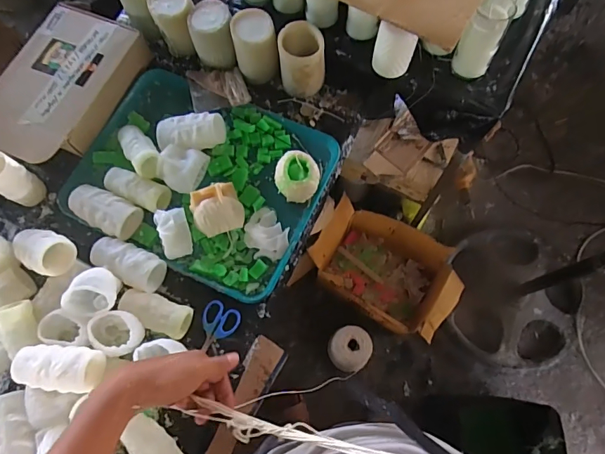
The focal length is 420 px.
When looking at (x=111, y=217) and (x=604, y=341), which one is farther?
(x=604, y=341)

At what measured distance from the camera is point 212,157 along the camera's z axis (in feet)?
2.560

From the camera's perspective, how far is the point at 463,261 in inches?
54.90

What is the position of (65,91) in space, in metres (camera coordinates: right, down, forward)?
(-0.438, -0.250, 0.783)

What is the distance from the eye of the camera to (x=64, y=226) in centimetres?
77.9

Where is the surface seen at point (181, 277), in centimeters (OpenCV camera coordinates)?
(-20.8, 8.8, 73.0)

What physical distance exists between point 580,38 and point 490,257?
1005mm

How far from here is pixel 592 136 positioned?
1.540 m

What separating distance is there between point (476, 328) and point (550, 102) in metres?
0.879

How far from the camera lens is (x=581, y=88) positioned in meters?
1.539

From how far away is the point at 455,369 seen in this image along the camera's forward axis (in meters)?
1.299

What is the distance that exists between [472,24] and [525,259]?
0.932 metres

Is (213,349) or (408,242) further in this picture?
(408,242)

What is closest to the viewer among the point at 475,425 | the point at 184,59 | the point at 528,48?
the point at 528,48

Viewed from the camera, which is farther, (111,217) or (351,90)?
(351,90)

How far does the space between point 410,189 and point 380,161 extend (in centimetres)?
13.5

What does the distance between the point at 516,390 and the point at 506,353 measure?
0.379 feet

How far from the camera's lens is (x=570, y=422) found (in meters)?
1.256

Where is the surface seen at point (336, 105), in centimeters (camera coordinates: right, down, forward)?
(6.8, -23.9, 83.4)

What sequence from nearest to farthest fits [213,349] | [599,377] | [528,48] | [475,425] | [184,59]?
[213,349]
[528,48]
[184,59]
[475,425]
[599,377]

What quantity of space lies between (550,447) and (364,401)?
69.7cm

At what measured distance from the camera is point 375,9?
670 mm

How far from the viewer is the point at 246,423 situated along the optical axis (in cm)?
45.3
